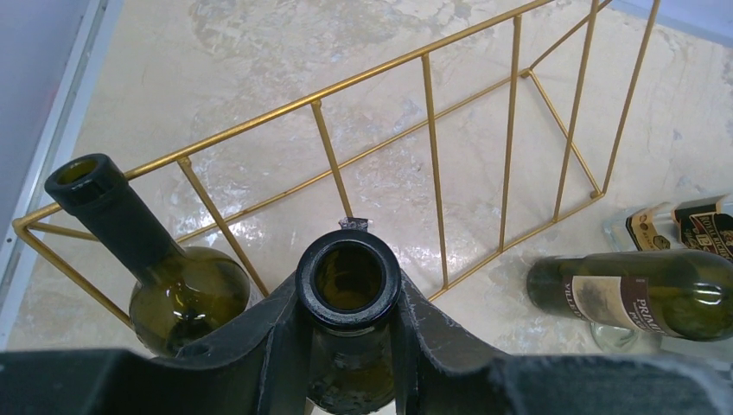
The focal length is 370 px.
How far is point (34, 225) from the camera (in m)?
0.196
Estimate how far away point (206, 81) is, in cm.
42.5
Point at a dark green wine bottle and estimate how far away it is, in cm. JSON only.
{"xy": [655, 291], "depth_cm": 29.6}
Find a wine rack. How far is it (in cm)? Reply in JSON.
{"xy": [28, 224], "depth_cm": 19.2}
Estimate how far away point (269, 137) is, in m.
0.430
